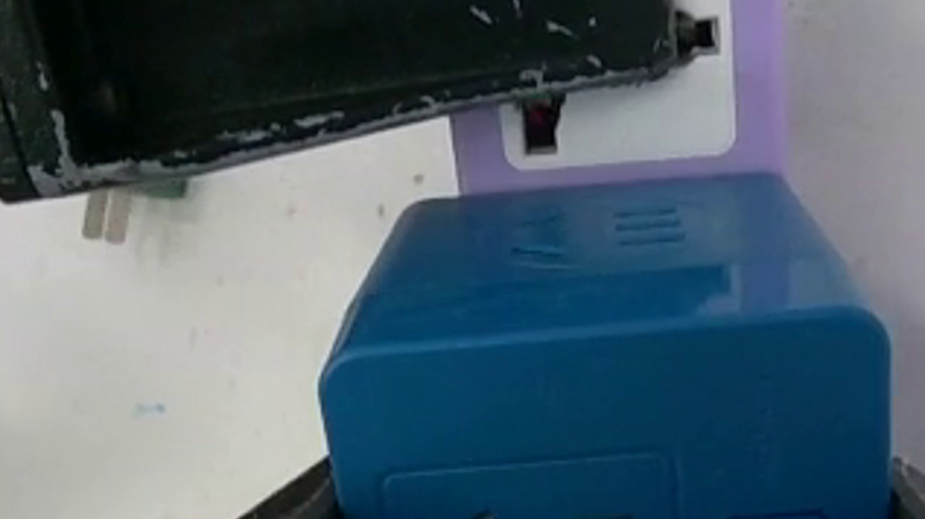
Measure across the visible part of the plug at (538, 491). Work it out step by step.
True span ~ 5.8 cm
Endpoints: (342, 508), (889, 461)
Span in the image = sqrt((889 - 342)**2 + (508 - 461)**2) = 549 px
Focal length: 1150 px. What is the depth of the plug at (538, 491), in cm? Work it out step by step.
Depth = focal length * true span / span in the image = 1150 * 5.8 / 549 = 12.1 cm
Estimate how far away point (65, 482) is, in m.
0.392
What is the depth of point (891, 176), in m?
0.233
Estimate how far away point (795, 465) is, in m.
0.120
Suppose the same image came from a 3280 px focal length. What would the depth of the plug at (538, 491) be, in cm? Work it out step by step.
Depth = focal length * true span / span in the image = 3280 * 5.8 / 549 = 34.7 cm
